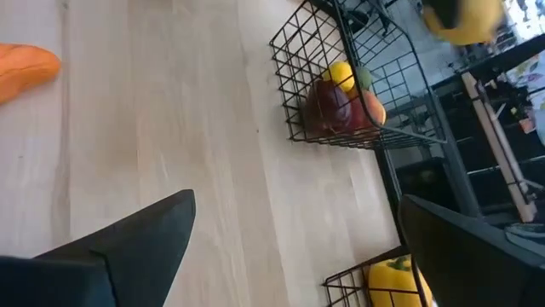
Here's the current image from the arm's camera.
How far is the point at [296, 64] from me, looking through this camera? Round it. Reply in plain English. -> That's 45 cm.
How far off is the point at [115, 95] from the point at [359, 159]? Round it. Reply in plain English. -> About 40 cm, straight-line.
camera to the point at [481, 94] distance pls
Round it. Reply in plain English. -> Roughly 218 cm.
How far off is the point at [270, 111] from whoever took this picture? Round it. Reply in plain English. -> It's about 37 cm away.
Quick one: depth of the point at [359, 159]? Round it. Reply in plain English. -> 50 cm or so.
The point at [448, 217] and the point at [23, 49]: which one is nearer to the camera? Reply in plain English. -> The point at [448, 217], it seems.
